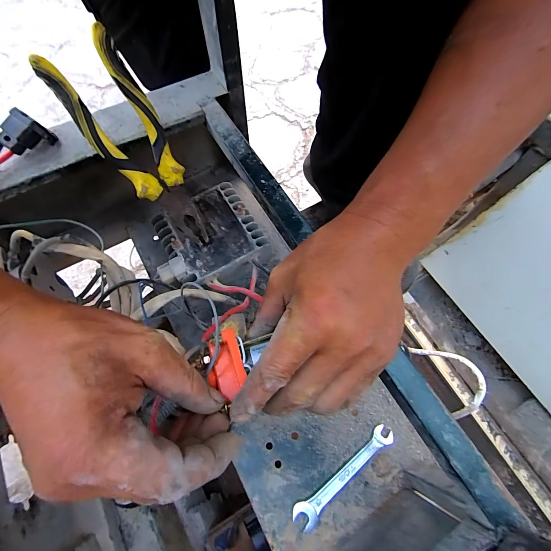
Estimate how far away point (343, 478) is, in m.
0.279
